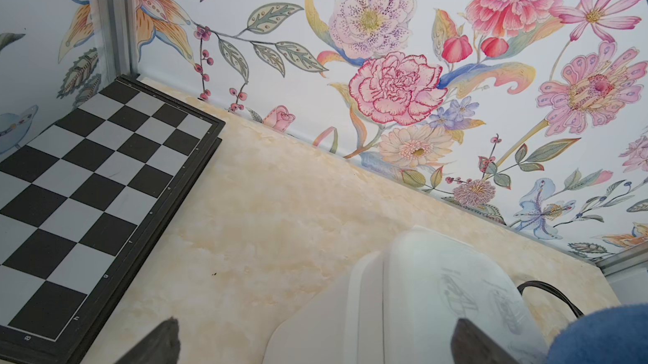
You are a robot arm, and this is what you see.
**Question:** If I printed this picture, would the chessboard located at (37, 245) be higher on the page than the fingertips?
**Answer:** yes

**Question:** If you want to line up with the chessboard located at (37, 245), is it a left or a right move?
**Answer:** left

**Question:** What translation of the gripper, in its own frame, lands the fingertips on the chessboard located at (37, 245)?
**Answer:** 0.250 m left, 0.074 m down and 0.134 m forward

